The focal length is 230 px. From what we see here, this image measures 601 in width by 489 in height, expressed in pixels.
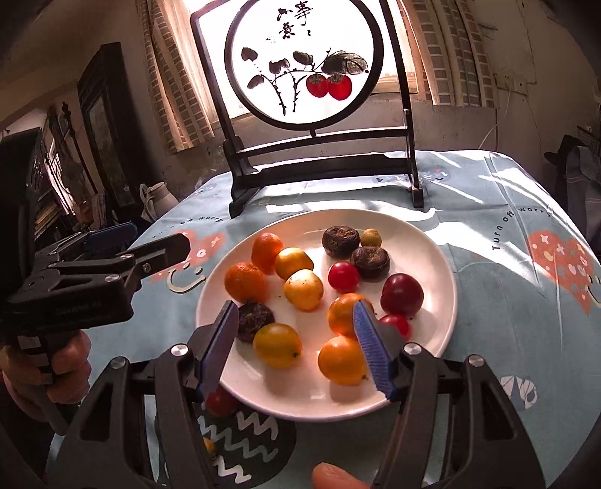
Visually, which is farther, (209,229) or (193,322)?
(209,229)

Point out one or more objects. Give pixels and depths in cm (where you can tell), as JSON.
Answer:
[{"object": "round painted screen", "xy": [304, 63], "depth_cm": 29.4}, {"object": "white plate", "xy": [424, 241], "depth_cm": 22.2}, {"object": "dark red plum", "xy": [401, 293], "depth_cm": 17.3}, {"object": "red tomato", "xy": [220, 401], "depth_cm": 14.5}, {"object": "small yellow fruit", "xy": [209, 447]}]

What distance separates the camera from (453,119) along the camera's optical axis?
27.39 inches

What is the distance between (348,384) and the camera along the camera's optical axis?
0.480ft

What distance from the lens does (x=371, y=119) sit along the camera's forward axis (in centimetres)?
83.8

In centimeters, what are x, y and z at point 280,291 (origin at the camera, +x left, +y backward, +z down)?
(1.9, -25.0, 5.1)

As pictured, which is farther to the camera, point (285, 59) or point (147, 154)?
point (147, 154)

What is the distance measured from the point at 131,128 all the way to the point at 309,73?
4.853 ft

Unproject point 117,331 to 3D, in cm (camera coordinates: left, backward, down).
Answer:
(27.4, -25.3, 13.0)

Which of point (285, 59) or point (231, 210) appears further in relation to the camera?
point (231, 210)

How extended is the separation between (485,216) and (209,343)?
0.350 metres

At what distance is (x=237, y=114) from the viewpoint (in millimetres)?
973

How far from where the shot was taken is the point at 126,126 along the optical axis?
3.475 ft

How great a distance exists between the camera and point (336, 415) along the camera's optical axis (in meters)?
0.114

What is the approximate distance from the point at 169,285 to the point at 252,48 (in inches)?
17.16

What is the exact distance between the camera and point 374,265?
22.1 centimetres

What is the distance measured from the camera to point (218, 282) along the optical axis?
25.1 centimetres

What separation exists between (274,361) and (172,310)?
0.615 feet
